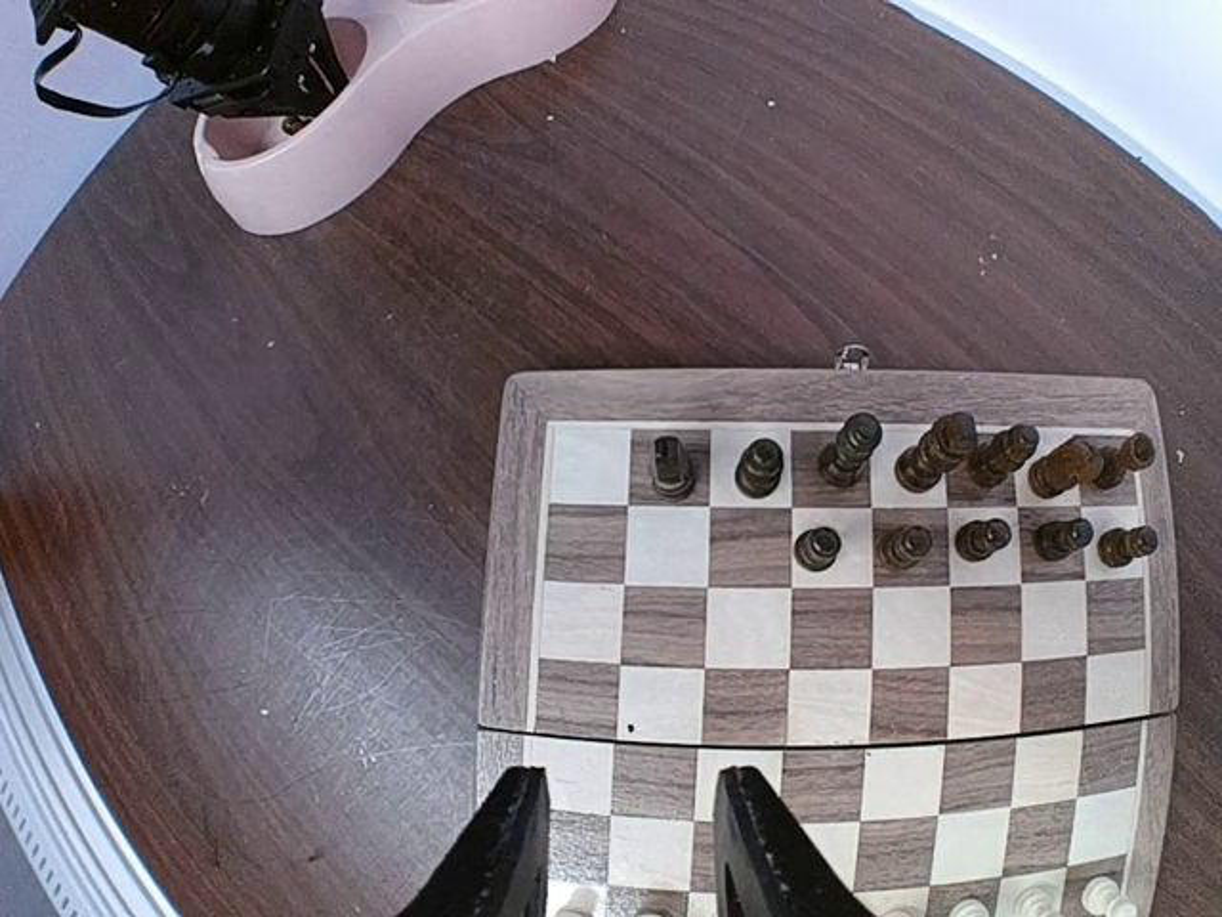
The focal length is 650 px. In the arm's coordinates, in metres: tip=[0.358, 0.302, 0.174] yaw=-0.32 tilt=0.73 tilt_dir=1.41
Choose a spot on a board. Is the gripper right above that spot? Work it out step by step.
Board: at (512, 575)
Going straight down, the gripper lands at: (685, 715)
Gap right in the image ≈ -0.064 m
Gap up in the image ≈ 0.054 m
Image right, in the arm's axes = (cos(yaw), sin(yaw)) = (cos(-0.32), sin(-0.32)) = (0.949, -0.315)
Image up, in the arm's axes = (-sin(yaw), cos(yaw)) = (0.315, 0.949)
Move = gap right × image right + gap up × image up = -0.064 × (0.949, -0.315) + 0.054 × (0.315, 0.949) = (-0.044, 0.071) m
Goal = tip + move = (0.358, 0.302) + (-0.044, 0.071) = (0.314, 0.373) m
Length of the move = √((-0.044)² + 0.071²) = 0.084 m
Lined up (within 0.02 m)? 0.084 ≥ 0.02, so no
